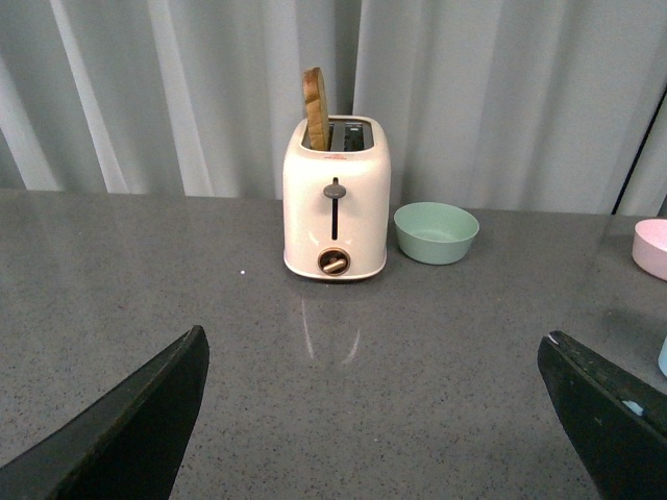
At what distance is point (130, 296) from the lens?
51.4 cm

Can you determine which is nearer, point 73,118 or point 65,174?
point 73,118

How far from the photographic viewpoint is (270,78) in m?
0.640

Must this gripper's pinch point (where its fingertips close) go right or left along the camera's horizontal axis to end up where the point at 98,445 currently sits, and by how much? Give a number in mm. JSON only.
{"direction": "left", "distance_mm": 45}

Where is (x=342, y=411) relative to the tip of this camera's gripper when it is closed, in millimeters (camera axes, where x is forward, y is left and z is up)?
(268, 1, -118)

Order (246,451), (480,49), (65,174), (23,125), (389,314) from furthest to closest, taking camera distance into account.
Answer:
1. (65,174)
2. (23,125)
3. (480,49)
4. (389,314)
5. (246,451)

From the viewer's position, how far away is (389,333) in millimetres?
460

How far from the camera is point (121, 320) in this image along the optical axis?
0.475 metres

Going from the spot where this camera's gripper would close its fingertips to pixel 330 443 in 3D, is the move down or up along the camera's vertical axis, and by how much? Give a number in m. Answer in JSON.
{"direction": "down", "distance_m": 0.134}

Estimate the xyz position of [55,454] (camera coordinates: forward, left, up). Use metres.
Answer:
(0.061, 0.041, -0.030)

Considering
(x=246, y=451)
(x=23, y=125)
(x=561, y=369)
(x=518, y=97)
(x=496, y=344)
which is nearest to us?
(x=561, y=369)

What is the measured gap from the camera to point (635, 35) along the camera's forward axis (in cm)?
58.4

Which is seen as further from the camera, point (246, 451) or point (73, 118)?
point (73, 118)

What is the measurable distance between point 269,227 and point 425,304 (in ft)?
0.962

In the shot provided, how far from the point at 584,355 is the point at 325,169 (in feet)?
1.271

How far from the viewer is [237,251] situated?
1.990 feet

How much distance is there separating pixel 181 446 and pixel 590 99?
75.2cm

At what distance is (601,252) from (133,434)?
702 mm

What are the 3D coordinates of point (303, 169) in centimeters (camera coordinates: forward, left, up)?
(45.6, 3.2, 9.5)

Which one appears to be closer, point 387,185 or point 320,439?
point 320,439

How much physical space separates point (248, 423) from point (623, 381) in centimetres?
33.2

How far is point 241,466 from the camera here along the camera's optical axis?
324 millimetres

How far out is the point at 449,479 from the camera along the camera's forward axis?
31.8 centimetres

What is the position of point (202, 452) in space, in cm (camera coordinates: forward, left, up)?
(33.5, 10.6, -15.9)

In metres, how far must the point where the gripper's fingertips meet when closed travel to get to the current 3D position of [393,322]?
0.383

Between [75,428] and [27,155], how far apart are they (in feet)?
2.830

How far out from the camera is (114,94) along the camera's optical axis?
67.0cm
